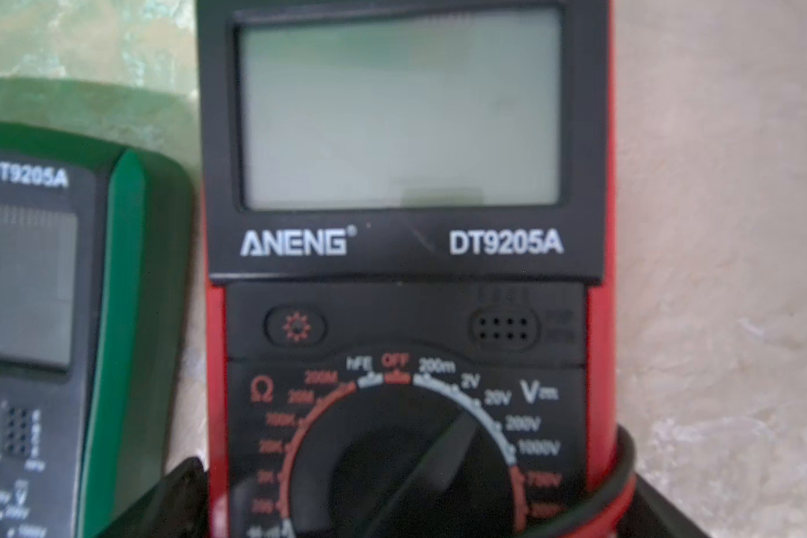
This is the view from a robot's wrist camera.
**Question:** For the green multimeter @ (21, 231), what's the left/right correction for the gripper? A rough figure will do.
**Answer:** Left: 9 cm.

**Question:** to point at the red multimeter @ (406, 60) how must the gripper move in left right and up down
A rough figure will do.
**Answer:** Right: 0 cm, then up: 9 cm.

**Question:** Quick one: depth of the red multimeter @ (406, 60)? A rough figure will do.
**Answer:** 7 cm.

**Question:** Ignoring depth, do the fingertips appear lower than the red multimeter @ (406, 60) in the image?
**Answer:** Yes.

